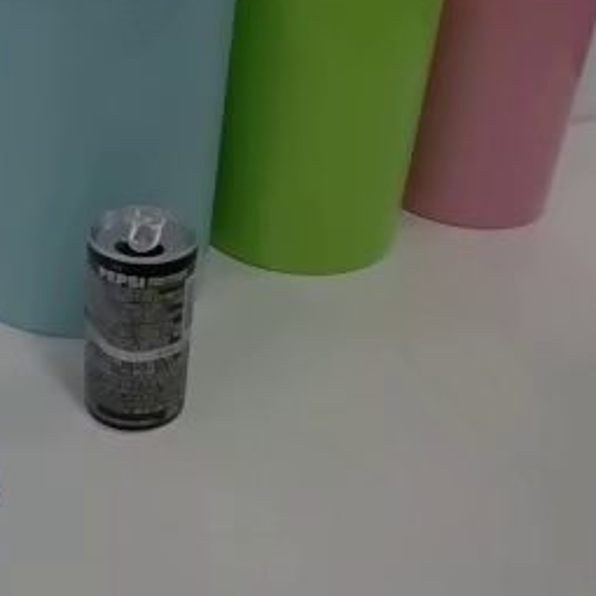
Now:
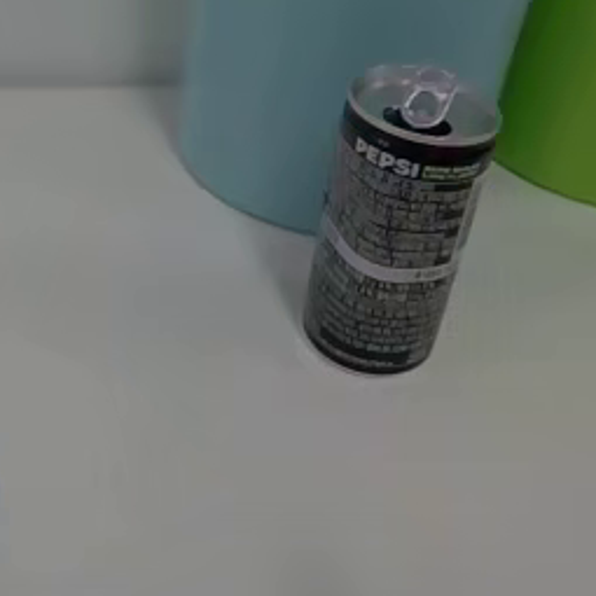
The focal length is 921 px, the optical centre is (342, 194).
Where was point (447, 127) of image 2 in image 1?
[161, 248]
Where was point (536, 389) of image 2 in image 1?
[261, 417]
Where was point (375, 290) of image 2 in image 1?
[131, 370]
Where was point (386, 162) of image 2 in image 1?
[121, 280]
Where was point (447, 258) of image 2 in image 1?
[178, 337]
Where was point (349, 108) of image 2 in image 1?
[90, 247]
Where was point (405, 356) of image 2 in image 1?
[163, 413]
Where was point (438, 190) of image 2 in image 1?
[161, 292]
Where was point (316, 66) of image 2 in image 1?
[65, 213]
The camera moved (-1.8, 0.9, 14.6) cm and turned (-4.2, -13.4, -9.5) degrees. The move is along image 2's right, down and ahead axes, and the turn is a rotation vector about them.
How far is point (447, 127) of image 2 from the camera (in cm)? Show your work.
Match in image 1: (161, 248)
Lens distortion: small
Without the rotation = (161, 248) rotated by (4.2, 13.4, 9.5) degrees = (377, 168)
Shift in x = 377 − 447 = -70 px
Pixels from centre = 377 − 342 = 35 px
Depth = (focal length × move right − pixels from centre × move ahead) / shift = (921 × (-1.8) − 35 × 14.6) / (-70) = (-1657.8 − 511) / (-70) = -2168.8 / (-70) = 31.0 cm
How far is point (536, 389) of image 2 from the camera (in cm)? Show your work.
Match in image 1: (261, 417)
Lens distortion: small
Without the rotation = (261, 417) rotated by (4.2, 13.4, 9.5) degrees = (446, 349)
Shift in x = 446 − 536 = -90 px
Pixels from centre = 446 − 342 = 104 px
Depth = (focal length × move right − pixels from centre × move ahead) / shift = (921 × (-1.8) − 104 × 14.6) / (-90) = (-1657.8 − 1518.4) / (-90) = -3176.2 / (-90) = 35.3 cm
